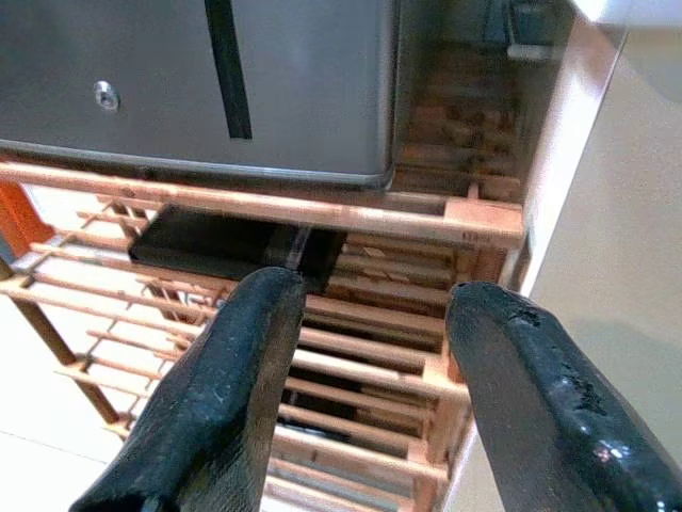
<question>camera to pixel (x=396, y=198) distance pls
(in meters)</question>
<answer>0.311 meters.</answer>
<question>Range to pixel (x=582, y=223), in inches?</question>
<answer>8.9 inches.</answer>
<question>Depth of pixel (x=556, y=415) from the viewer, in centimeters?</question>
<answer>5.9 centimeters.</answer>
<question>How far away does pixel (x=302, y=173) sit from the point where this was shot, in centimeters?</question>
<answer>30.6 centimeters.</answer>
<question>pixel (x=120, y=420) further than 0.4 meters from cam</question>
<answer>Yes.</answer>
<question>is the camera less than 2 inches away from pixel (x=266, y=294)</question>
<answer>No.</answer>
